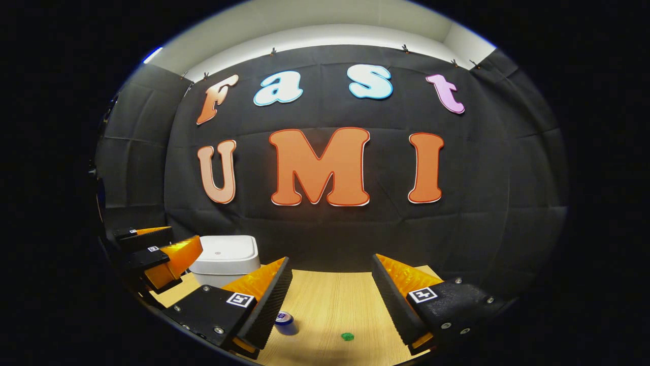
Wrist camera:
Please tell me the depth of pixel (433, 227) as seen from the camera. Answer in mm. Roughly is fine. 532
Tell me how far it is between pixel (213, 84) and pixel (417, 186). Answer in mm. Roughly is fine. 1131
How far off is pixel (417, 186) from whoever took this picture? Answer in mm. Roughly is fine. 520
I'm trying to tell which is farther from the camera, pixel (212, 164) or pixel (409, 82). pixel (212, 164)
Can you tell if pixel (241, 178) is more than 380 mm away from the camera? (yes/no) yes
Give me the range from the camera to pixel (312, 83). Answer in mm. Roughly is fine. 522
